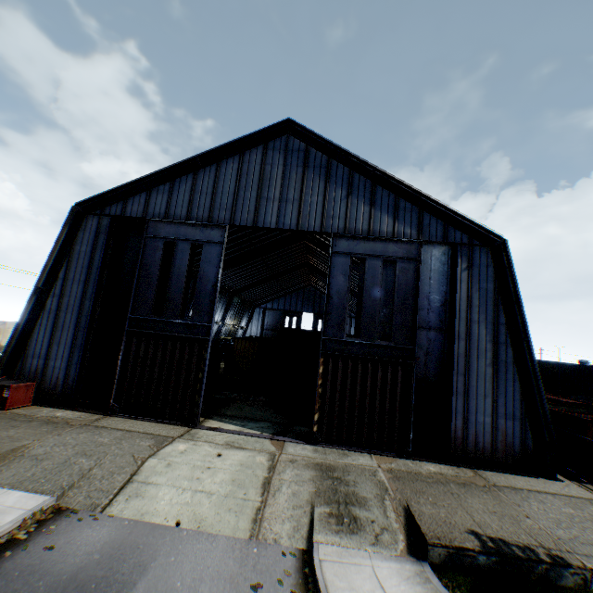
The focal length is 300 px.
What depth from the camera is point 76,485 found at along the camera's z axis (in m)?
9.36

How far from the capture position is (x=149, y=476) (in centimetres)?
995

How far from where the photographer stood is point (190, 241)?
16.1 metres

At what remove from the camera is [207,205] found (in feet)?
54.4

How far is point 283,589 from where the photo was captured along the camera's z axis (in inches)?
261

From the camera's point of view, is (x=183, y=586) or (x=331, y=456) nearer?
(x=183, y=586)

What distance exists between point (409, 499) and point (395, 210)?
42.1 ft

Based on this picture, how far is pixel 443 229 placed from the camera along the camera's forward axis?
607 inches

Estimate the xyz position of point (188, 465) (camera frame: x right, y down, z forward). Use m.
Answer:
(-3.85, 6.04, 10.59)

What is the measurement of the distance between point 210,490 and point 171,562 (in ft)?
8.48

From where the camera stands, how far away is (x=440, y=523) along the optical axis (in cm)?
871

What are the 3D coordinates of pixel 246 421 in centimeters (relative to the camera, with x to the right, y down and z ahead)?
(-279, 701, 1667)

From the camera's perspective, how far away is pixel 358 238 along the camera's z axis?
50.8 feet

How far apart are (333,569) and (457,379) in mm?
10232

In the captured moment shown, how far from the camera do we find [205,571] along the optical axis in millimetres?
6898

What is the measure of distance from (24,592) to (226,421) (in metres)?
10.5

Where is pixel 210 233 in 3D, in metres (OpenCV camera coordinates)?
(-4.66, -3.40, 16.12)

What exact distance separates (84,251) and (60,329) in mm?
4444

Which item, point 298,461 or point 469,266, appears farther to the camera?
point 469,266

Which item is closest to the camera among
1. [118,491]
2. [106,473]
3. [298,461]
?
[118,491]

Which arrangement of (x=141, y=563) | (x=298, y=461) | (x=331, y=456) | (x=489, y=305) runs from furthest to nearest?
(x=489, y=305)
(x=331, y=456)
(x=298, y=461)
(x=141, y=563)

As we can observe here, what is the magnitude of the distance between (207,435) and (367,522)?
798cm

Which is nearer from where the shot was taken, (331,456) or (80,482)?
(80,482)
